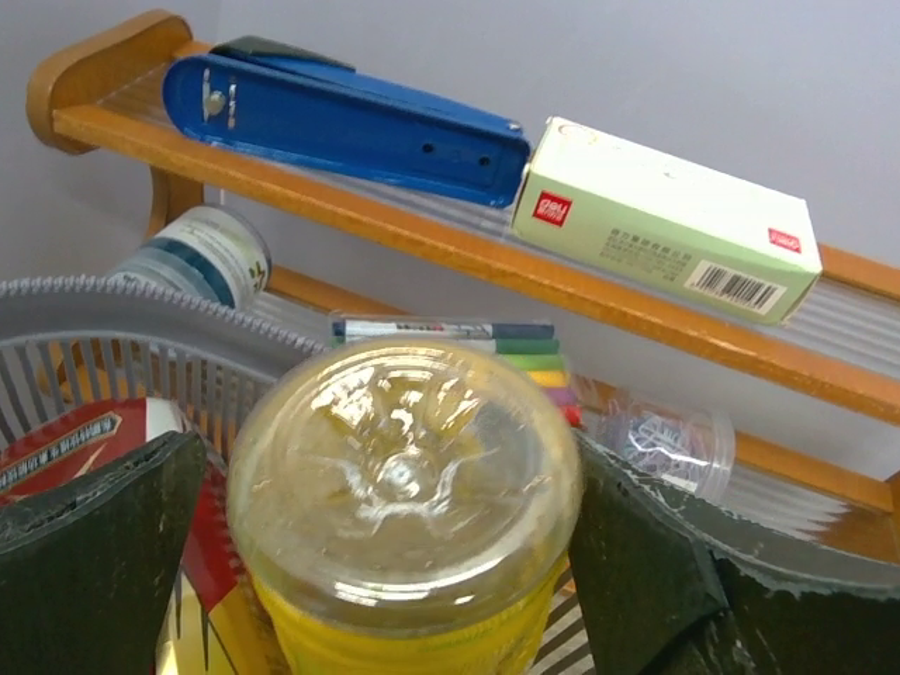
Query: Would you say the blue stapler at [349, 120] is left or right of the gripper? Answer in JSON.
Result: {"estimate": "left"}
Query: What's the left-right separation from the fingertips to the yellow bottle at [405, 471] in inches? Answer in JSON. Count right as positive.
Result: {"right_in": 0.3}
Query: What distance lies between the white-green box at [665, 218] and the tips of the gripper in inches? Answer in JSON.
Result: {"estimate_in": 5.7}
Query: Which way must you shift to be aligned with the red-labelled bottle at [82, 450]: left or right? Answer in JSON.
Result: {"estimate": "left"}
